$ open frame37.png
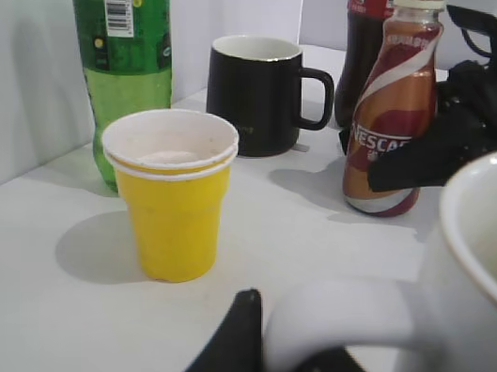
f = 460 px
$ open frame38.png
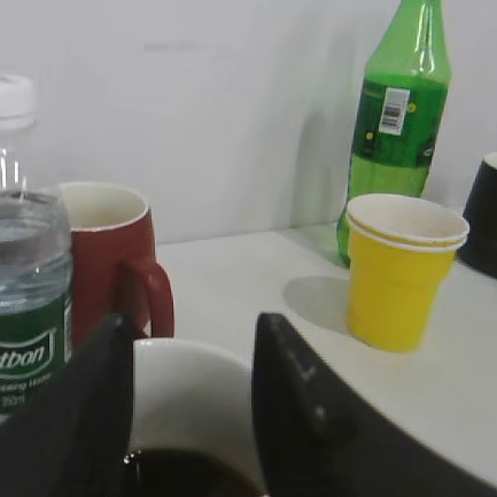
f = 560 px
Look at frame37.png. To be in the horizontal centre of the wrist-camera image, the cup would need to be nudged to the right.
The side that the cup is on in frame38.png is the right.
